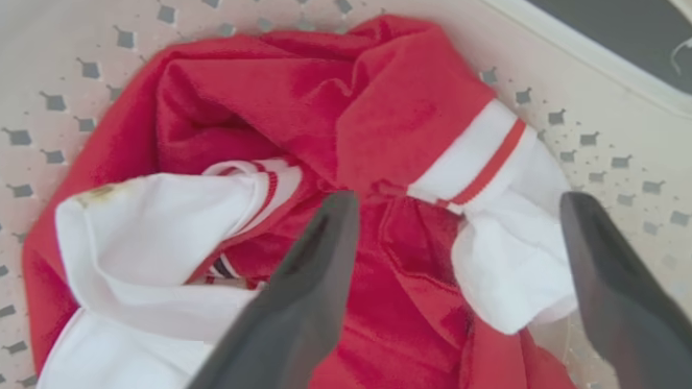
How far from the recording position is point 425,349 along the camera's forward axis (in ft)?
0.643

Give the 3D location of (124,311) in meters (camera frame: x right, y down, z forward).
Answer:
(-0.059, 0.031, 0.158)

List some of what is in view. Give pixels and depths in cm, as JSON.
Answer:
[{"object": "clothing", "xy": [386, 107], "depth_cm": 13.1}]

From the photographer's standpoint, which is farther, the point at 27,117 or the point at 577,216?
the point at 27,117

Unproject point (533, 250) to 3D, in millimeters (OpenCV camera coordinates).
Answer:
(50, 16, 133)

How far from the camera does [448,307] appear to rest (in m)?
0.186

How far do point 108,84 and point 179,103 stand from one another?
0.73 inches

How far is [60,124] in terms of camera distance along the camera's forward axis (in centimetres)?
15.5

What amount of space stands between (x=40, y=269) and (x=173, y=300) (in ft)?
0.143

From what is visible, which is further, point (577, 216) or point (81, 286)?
point (81, 286)

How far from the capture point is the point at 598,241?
8.1cm

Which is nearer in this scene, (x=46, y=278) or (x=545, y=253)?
(x=545, y=253)

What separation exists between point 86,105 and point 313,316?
0.109 metres

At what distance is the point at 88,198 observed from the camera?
142mm

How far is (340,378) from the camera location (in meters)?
0.204

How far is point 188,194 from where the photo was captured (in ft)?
0.510

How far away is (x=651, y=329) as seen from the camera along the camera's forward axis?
0.065 metres

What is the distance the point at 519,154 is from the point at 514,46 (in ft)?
0.099
